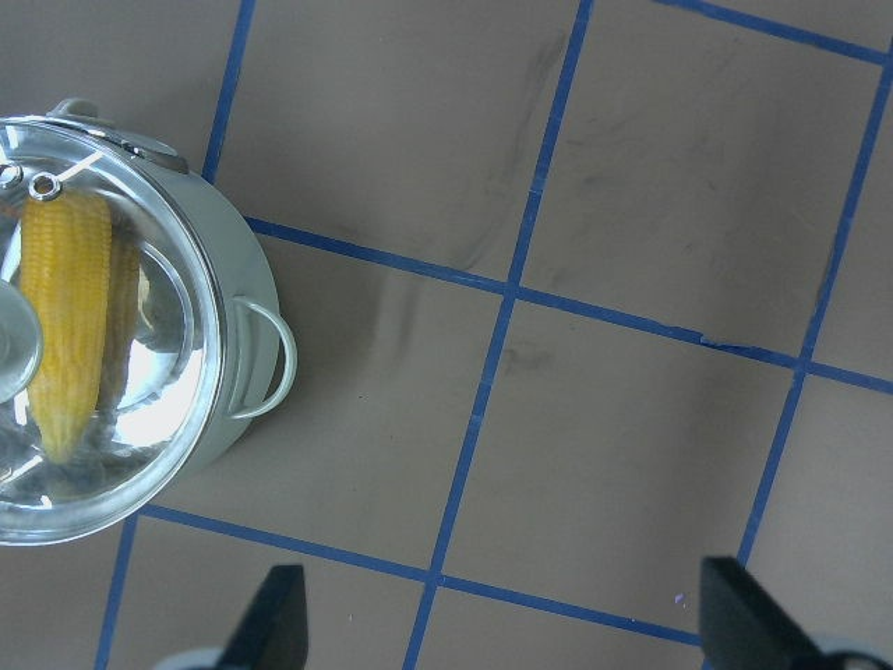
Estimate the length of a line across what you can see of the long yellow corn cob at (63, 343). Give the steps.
True span ≈ 16.7 cm
Edges: (60, 462), (67, 189)
Span in the image = sqrt((67 - 60)^2 + (462 - 189)^2) = 273 px
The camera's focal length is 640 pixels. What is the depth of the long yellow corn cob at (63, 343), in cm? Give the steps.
Distance from the camera = focal length * true span / span in the image = 640 * 16.7 / 273 = 39.2 cm
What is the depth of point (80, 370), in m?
0.406
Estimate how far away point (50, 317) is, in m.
0.403
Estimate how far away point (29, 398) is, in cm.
38.7
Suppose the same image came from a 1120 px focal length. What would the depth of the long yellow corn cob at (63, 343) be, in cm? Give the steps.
Distance from the camera = focal length * true span / span in the image = 1120 * 16.7 / 273 = 68.5 cm
